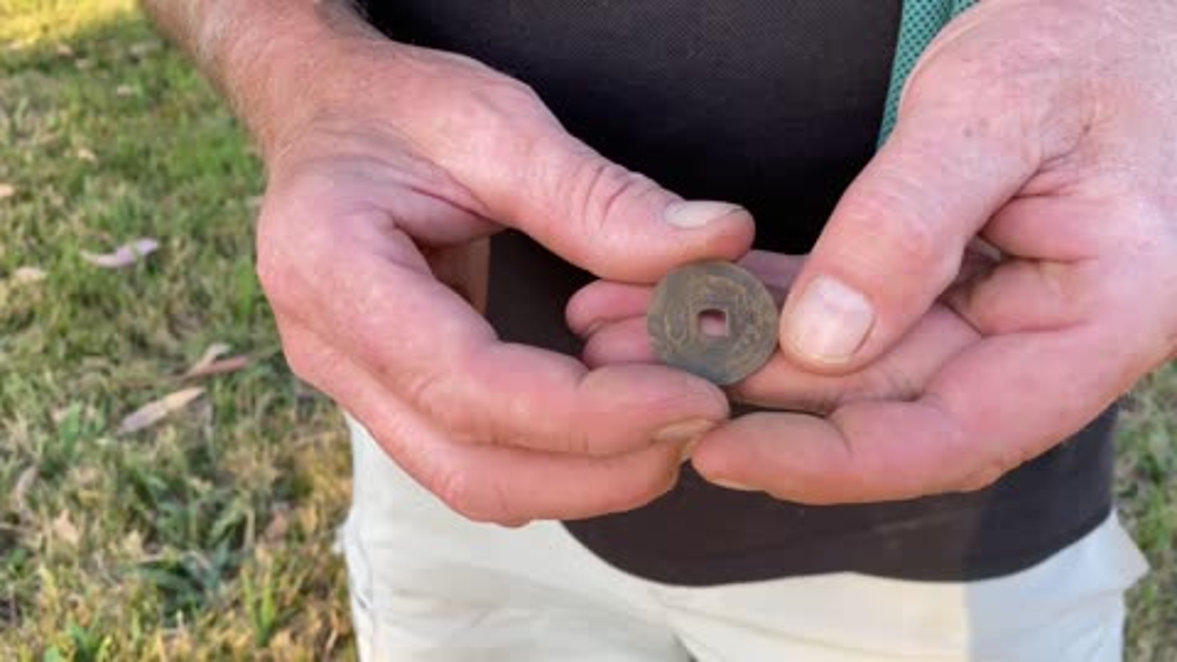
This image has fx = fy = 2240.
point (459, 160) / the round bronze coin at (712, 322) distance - 0.063 m
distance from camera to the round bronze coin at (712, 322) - 0.431 m
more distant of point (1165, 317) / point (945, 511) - point (945, 511)
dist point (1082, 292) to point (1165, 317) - 0.018 m
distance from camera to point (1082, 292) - 0.424 m
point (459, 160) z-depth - 0.452 m
